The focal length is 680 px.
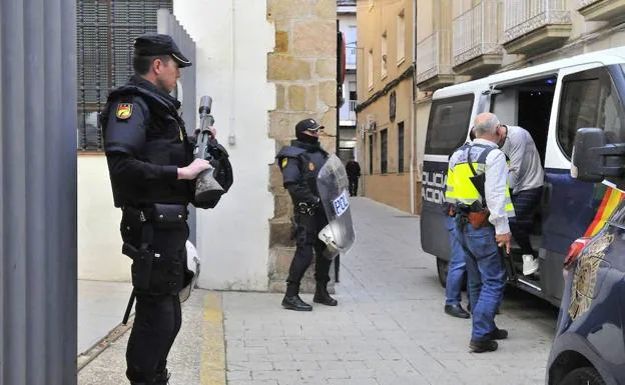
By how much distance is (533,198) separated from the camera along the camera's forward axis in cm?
598

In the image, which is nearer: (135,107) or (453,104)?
(135,107)

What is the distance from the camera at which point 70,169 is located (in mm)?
3232

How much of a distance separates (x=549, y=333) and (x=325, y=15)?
12.4ft

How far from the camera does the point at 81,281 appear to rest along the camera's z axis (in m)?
6.82

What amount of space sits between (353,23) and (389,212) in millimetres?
25121

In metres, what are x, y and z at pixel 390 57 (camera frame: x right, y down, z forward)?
(2.57, -4.48, 22.59)

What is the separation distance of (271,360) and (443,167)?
11.1 ft

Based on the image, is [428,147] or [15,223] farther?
[428,147]

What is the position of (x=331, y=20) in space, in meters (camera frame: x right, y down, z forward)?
(0.19, -1.78, 7.03)

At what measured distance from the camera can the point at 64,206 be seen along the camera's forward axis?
3148 mm

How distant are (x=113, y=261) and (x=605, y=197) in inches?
180

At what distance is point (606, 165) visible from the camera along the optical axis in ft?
10.00

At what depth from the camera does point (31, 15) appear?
9.34 feet

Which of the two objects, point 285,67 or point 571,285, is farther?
point 285,67

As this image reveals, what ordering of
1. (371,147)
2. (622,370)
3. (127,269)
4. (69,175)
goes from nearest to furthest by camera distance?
(622,370), (69,175), (127,269), (371,147)

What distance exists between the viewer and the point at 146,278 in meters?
3.08

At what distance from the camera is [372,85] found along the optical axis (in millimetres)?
26562

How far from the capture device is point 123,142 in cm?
299

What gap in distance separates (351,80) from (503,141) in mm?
36366

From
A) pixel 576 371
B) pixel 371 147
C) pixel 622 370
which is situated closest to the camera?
pixel 622 370

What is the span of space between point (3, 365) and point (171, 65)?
1528mm

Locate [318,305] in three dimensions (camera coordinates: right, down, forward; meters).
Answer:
(0.05, 1.12, 6.75)
